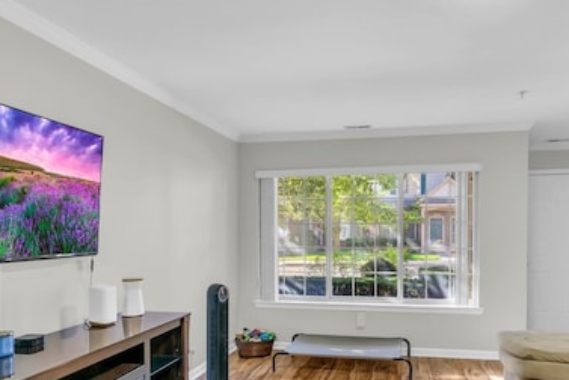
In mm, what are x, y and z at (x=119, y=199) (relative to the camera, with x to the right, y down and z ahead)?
(-1052, 77, 3050)

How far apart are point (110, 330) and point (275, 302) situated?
105 inches

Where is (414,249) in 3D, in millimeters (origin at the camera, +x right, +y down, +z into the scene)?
(1362, 629, 4650)

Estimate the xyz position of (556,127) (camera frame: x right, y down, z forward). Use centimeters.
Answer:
(269, -61, 442)

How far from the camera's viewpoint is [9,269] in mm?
2234

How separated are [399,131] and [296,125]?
105 cm

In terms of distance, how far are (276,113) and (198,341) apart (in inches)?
84.0

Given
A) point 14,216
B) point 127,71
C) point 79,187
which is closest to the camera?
point 14,216

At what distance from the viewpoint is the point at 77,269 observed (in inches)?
104

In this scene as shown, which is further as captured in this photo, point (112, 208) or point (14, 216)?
point (112, 208)

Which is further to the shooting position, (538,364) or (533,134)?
(533,134)

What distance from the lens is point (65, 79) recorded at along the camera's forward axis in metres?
2.68

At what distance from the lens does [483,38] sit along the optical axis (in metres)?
2.51

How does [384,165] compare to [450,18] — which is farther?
[384,165]

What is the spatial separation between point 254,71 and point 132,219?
127 cm

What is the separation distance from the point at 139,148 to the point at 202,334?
5.75ft

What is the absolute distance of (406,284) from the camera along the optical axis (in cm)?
465

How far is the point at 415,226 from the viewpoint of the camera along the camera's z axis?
4.67 metres

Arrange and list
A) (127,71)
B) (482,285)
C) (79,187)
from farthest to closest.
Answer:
(482,285) > (127,71) > (79,187)

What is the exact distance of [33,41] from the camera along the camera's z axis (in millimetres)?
2489

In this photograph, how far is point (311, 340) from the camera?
14.4 feet

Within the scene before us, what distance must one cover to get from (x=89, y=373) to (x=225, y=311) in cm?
125

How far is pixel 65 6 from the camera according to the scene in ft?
7.71
